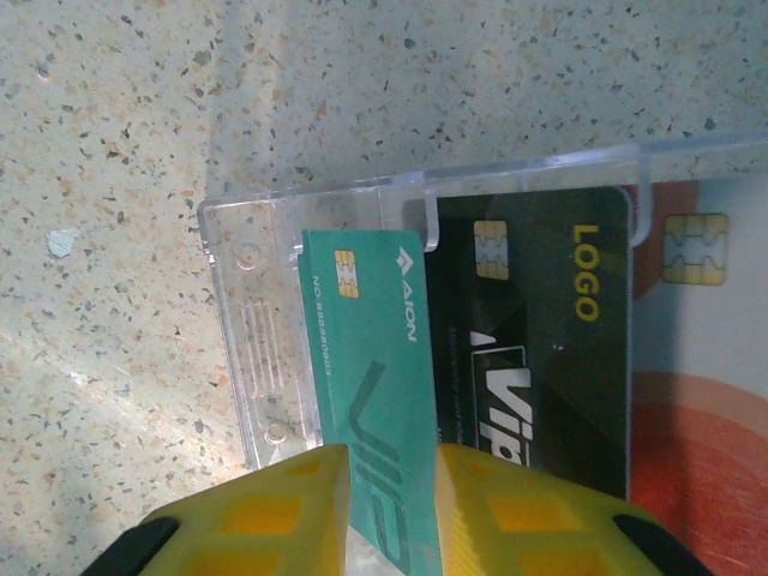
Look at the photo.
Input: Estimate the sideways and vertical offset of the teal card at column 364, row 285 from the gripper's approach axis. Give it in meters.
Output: 0.006 m left, then 0.028 m up.
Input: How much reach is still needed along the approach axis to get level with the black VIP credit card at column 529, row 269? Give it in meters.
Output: About 0.006 m.
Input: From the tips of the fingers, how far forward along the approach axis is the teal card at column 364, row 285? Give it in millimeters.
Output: About 25 mm.
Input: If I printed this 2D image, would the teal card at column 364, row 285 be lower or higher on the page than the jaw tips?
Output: Higher.
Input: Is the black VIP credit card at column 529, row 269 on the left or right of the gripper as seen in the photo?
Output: Right.
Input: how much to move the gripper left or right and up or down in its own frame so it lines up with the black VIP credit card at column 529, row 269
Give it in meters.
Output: 0.023 m right, then 0.040 m up.
